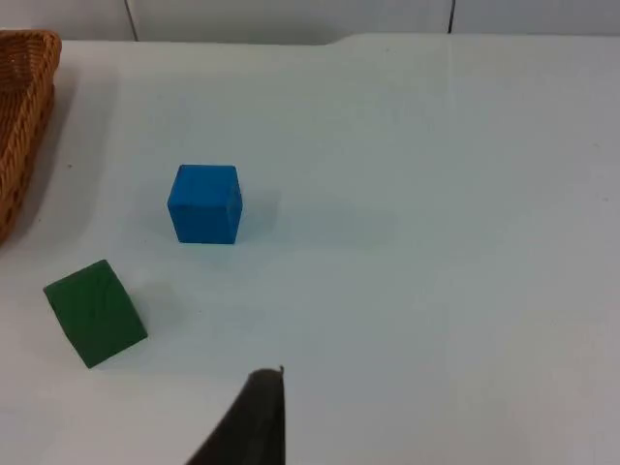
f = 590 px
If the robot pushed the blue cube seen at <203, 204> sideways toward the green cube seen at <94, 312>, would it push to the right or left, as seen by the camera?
Left
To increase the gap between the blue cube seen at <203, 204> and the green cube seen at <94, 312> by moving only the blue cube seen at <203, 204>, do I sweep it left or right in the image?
Right
